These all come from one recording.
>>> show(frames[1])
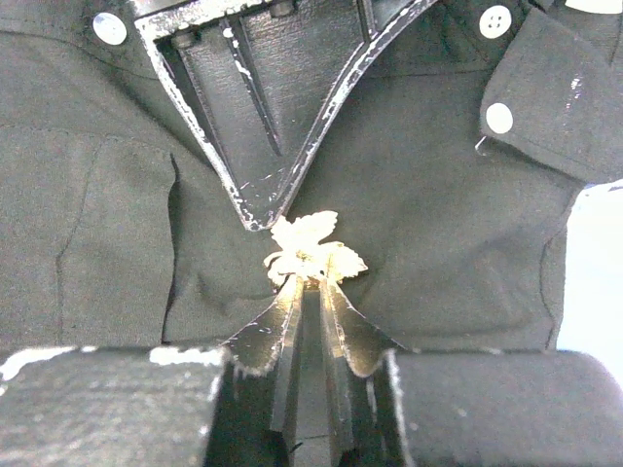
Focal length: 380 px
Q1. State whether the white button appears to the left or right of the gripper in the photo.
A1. left

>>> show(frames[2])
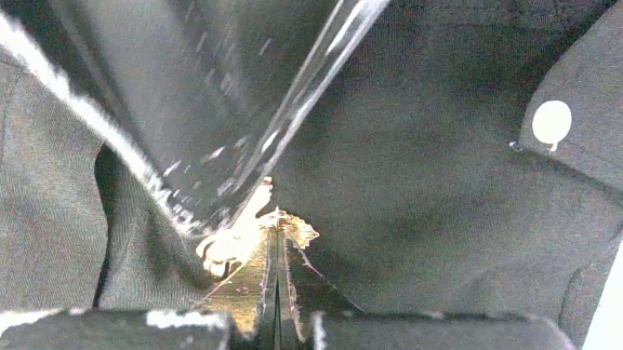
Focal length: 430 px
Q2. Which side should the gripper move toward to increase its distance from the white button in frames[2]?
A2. left

